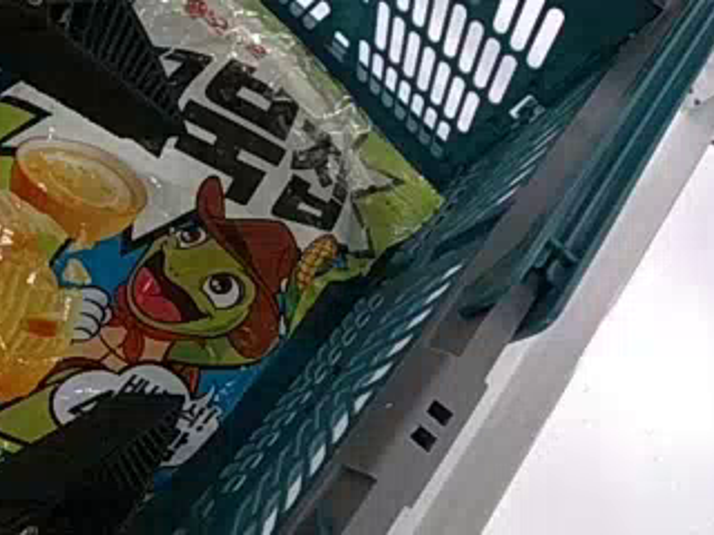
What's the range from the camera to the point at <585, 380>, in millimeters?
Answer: The camera is 277 mm from the point at <585, 380>.
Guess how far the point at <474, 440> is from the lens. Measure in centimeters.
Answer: Maybe 25.8 cm.
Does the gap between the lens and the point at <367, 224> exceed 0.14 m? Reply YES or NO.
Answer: YES
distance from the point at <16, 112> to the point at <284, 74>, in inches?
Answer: Around 5.3 in, point to point.
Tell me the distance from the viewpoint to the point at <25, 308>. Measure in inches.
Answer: The point at <25, 308> sits about 8.5 in away.
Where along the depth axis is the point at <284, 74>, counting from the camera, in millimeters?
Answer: Maybe 276 mm.
